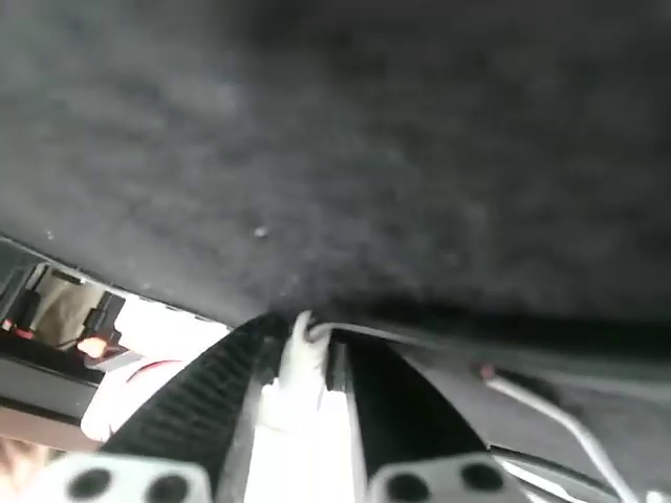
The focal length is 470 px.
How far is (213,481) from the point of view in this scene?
0.247 feet

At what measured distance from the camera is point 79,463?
7.4cm

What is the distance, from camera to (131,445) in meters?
0.08

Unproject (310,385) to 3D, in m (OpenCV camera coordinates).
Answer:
(-0.005, 0.036, 0.121)

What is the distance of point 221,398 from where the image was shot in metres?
0.09

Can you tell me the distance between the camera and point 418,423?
88 mm

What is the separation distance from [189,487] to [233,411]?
1.8cm

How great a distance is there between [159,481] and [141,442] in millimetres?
10

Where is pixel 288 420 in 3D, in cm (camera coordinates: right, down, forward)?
(-1.1, 4.7, 12.7)

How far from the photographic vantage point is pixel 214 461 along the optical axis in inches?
3.09

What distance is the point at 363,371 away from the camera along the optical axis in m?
0.10

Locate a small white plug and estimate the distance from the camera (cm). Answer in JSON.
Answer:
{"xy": [299, 362], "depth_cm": 11.8}

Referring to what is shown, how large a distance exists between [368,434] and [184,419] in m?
0.03

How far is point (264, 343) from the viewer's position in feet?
0.37

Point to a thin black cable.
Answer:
(472, 337)
